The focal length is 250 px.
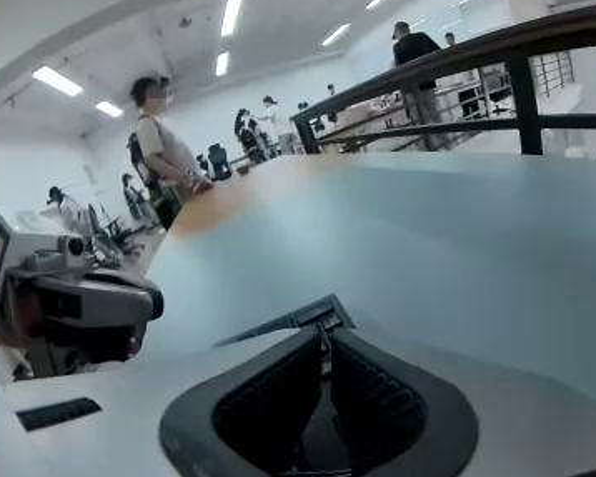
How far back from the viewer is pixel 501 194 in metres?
0.328

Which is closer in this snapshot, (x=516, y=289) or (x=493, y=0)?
(x=516, y=289)

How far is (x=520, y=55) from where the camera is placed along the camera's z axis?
0.360 m

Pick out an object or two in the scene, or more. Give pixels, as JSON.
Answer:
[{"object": "keyboard", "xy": [275, 327]}]

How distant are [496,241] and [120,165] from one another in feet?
24.105

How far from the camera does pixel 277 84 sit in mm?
5842

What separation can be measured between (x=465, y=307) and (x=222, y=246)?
51.6cm

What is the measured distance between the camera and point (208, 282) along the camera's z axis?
45.8cm

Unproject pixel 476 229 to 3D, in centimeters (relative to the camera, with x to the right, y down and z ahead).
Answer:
(24.1, -0.7, 29.3)

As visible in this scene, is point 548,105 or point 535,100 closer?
point 535,100

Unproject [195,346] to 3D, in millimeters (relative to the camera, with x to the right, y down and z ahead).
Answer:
(-133, 140, 312)

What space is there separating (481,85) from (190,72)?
6.355 metres

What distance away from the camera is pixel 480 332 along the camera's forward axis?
7.19 inches

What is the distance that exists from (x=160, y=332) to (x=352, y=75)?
7.432 metres

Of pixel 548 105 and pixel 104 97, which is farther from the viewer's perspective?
pixel 104 97

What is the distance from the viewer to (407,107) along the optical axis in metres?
2.301

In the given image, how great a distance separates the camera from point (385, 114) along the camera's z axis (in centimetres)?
218.0

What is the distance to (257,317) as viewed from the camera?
32.4cm
